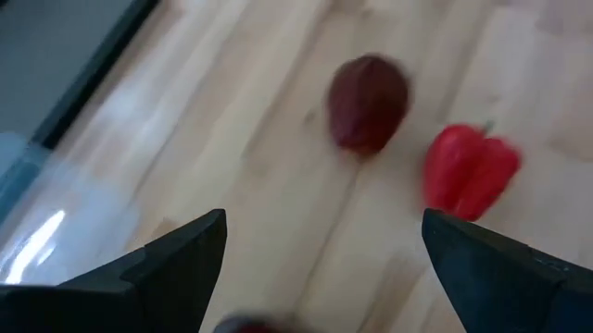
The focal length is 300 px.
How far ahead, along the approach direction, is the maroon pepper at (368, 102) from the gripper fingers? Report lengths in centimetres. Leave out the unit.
15.1

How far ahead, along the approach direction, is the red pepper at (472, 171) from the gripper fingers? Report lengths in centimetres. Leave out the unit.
11.3

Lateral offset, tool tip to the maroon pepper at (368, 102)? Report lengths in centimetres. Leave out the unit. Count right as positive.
+4.5

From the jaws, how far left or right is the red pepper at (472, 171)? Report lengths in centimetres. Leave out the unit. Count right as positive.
+11.9

